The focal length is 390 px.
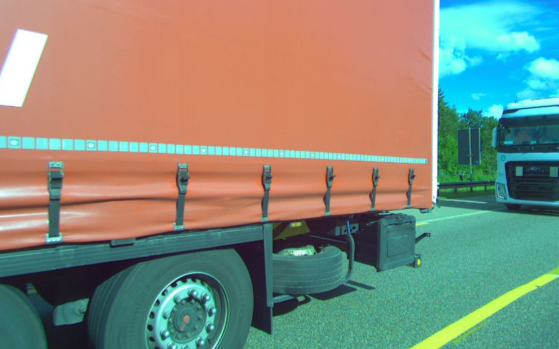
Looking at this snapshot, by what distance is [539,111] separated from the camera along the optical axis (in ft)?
42.4

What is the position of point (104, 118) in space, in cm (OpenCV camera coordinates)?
(-103, -32, 226)

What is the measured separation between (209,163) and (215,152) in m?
0.52

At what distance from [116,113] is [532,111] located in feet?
47.2

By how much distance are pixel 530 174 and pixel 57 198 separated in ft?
47.2

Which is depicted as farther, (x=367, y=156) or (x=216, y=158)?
(x=367, y=156)

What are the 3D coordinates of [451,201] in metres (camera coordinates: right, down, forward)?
(7.11, 1.09, 16.39)

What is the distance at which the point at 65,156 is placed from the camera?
2.13 m

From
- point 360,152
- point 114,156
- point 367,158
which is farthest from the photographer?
point 367,158

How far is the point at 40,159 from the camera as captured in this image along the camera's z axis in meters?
2.12

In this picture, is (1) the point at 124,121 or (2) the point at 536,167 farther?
(2) the point at 536,167

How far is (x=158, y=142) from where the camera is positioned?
216cm

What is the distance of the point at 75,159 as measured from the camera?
225cm

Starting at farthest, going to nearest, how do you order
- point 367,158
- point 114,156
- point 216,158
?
point 367,158, point 216,158, point 114,156

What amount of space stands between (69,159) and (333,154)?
1.85 m

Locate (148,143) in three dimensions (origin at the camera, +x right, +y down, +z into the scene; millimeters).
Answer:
(-721, -167, 2114)

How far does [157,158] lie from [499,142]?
1445cm

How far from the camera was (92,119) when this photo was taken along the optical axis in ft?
7.61

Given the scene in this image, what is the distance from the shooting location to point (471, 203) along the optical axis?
51.7 ft

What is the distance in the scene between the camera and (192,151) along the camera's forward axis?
229 cm

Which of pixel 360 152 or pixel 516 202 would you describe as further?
pixel 516 202

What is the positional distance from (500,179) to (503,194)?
501 mm

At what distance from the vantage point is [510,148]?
13431 mm
